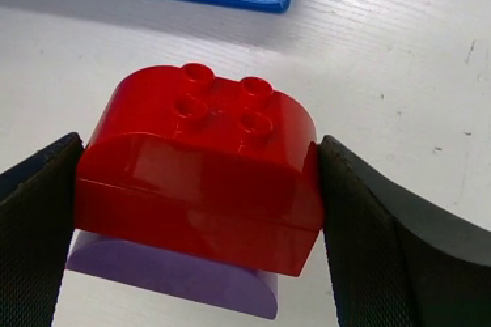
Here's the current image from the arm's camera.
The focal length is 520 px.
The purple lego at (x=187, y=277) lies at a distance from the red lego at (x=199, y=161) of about 1.7 inches.
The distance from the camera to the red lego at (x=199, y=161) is 4.8 inches.
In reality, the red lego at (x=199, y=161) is 2.2 inches wide.
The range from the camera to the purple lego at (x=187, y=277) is 5.7 inches.
